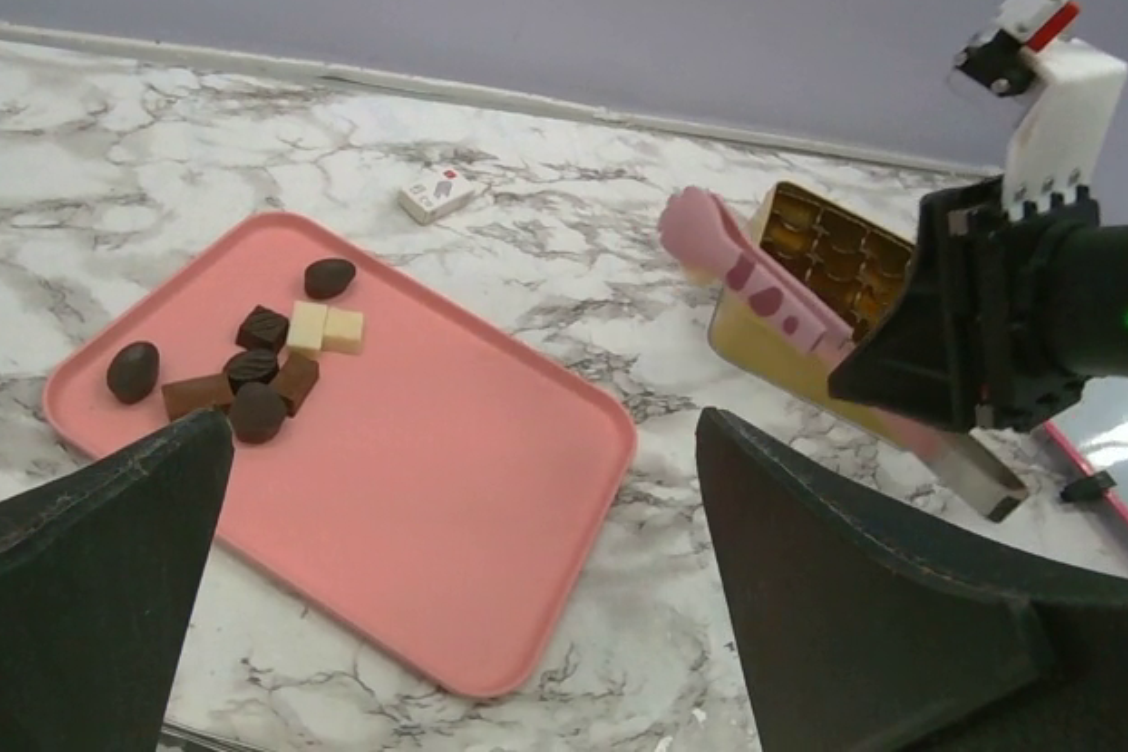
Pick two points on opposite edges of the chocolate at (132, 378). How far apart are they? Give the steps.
Physical size ≈ 3.3 cm
Opposite edges: (132, 343), (132, 403)
Size in pixels = 403 - 343 = 60 px
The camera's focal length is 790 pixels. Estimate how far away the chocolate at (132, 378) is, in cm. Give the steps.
Depth = focal length * physical size / size in pixels = 790 * 3.3 / 60 = 43.5 cm
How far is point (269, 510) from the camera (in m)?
0.425
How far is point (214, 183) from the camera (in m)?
0.573
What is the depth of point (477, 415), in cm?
50.2
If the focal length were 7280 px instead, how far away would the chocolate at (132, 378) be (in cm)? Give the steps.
Depth = focal length * physical size / size in pixels = 7280 * 3.3 / 60 = 400.4 cm
